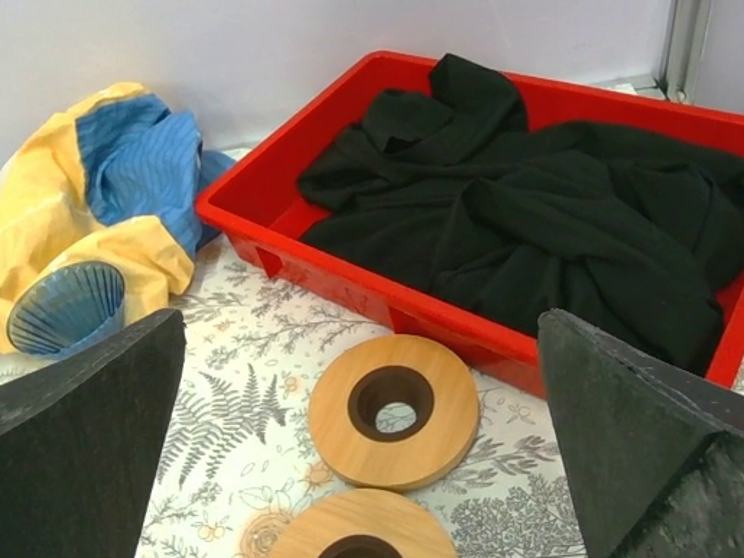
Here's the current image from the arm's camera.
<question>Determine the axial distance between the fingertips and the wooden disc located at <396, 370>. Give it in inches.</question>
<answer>Roughly 5.6 inches.</answer>
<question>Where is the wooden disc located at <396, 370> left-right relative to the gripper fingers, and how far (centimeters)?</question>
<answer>2.5 centimeters right.</answer>
